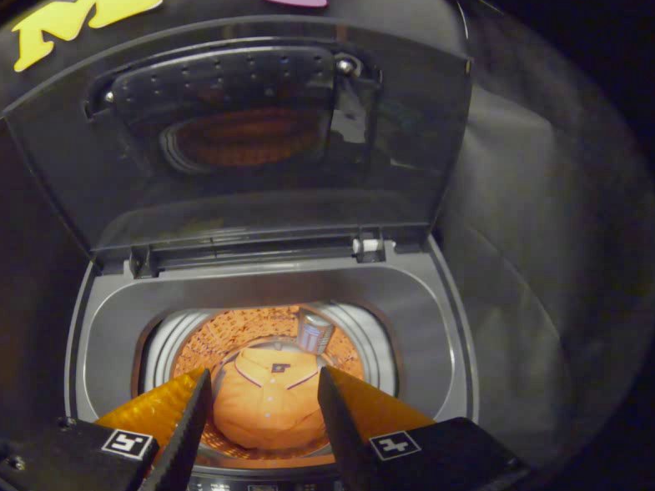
(1) What depth would a depth sensor at the camera report for the top-loading washing machine at (264, 288)?
Solution: about 25.5 cm
(2) What depth would a depth sensor at the camera report for the spot at pixel (290, 298)?
Solution: about 27.3 cm
(3) What depth would a depth sensor at the camera report for the spot at pixel (50, 313)?
Solution: about 16.8 cm
(4) What depth would a depth sensor at the camera report for the spot at pixel (406, 397)?
Solution: about 23.1 cm
(5) What depth would a depth sensor at the camera report for the spot at pixel (412, 182)?
Solution: about 23.2 cm
(6) What depth would a depth sensor at the camera report for the spot at pixel (474, 381)?
Solution: about 18.5 cm
(7) What's the depth to the spot at pixel (425, 432)?
Solution: about 6.7 cm
(8) what depth is the spot at pixel (267, 145) at
Solution: about 18.7 cm
